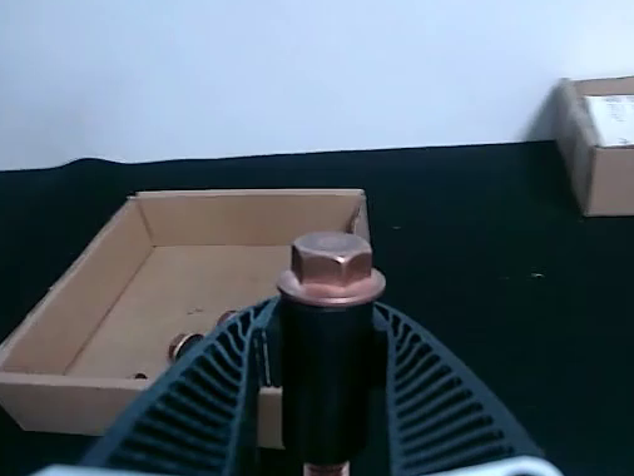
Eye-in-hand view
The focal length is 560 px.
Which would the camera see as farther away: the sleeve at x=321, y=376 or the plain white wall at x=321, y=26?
plain white wall
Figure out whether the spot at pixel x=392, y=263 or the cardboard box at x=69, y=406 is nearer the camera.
cardboard box at x=69, y=406
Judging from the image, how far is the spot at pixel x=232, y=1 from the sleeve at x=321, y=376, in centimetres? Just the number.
38.9
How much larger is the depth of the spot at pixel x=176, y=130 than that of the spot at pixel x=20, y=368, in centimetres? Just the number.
21.3
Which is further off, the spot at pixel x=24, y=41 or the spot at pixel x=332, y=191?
spot at pixel x=24, y=41
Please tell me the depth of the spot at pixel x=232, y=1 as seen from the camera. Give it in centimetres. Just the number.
43.8
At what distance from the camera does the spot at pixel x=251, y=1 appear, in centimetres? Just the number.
43.6
